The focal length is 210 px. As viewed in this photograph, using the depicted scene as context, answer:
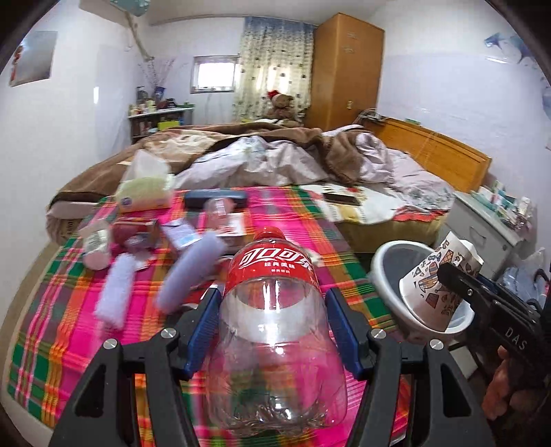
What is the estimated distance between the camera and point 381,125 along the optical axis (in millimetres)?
1578

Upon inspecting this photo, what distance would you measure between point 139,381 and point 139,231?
222mm

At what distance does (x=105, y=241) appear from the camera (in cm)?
25.5

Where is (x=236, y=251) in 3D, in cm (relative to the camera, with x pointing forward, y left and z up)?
(32.4, 5.6, -2.1)

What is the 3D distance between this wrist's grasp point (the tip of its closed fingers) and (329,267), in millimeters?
213

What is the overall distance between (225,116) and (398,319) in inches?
107.90

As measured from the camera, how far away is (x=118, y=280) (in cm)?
21.8

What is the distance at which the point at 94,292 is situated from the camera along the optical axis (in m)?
0.222

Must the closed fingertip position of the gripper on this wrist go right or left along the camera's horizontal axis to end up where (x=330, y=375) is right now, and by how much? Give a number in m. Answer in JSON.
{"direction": "right", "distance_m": 0.024}

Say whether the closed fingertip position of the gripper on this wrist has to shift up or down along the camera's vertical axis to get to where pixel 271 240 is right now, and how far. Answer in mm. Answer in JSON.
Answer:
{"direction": "up", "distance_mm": 33}

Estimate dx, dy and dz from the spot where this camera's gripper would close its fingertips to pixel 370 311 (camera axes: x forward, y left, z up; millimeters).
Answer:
(127, -134, -66)

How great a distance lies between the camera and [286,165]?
84.5cm

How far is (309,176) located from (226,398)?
91.7 cm

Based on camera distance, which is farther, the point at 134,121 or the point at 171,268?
the point at 134,121

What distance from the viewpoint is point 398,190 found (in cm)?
99.1

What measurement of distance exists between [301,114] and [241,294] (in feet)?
9.095

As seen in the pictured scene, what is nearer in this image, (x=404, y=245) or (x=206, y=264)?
(x=206, y=264)

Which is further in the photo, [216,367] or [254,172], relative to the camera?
[254,172]

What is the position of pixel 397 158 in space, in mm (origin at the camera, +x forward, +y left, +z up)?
(1192, -850, 538)

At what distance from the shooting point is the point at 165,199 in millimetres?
409

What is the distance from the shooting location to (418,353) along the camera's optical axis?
6.0 cm

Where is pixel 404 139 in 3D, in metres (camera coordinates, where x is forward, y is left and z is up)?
(1.323, -1.056, 0.786)

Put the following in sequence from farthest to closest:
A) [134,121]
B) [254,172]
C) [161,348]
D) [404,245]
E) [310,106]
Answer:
[310,106]
[134,121]
[254,172]
[404,245]
[161,348]

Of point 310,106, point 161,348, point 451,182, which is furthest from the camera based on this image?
point 310,106

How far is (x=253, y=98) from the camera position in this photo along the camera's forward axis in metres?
2.173

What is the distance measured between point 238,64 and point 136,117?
135.8cm

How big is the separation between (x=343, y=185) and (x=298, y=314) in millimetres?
977
